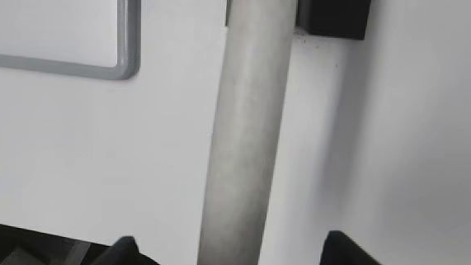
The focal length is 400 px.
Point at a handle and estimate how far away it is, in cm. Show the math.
Location: (247, 157)
Edge pixels: (211, 142), (277, 151)
Size in the image = √((277 - 211)² + (151 - 142)²) = 67 px
Physical size ≈ 1.9 cm
Depth = focal length × physical size / size in the image = 400 × 1.9 / 67 = 11.3 cm
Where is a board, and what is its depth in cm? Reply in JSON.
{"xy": [127, 61], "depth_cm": 25.4}
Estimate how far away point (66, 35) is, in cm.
25.8
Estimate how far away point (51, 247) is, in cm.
112.3
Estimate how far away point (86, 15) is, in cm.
25.1
